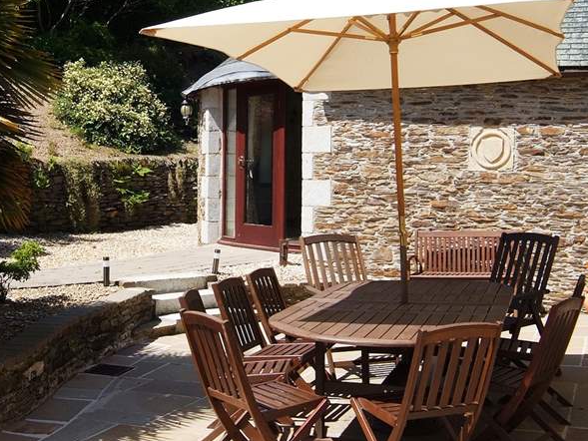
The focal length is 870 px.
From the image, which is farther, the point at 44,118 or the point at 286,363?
the point at 44,118

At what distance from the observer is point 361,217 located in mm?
10100

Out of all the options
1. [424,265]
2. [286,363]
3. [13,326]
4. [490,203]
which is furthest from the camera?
[490,203]

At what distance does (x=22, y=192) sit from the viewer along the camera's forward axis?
5.37m

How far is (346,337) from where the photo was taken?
423 centimetres

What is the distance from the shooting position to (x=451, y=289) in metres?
5.80

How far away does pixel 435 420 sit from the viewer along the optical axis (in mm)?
5346

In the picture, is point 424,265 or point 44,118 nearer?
point 424,265

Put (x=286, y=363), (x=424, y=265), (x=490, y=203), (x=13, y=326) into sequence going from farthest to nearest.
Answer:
(x=490, y=203) > (x=424, y=265) > (x=13, y=326) > (x=286, y=363)

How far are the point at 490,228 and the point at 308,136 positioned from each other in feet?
7.39

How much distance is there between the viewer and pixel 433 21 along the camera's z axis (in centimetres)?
536

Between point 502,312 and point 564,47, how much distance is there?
5.31 m

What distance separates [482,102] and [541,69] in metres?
3.61

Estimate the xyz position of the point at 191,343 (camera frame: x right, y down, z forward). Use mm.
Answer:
(-492, 589, 4170)

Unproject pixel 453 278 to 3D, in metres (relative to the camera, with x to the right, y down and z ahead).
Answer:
(1.13, 0.41, 6.49)

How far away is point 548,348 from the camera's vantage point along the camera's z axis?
4.42 metres

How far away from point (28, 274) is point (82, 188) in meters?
7.39

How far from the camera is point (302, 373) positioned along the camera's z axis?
266 inches

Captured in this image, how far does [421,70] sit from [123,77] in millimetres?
12616

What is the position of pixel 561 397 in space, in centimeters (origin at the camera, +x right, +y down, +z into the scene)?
(165, 110, 578)

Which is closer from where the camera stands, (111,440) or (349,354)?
(111,440)

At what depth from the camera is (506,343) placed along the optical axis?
6.29m

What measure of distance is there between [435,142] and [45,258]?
212 inches
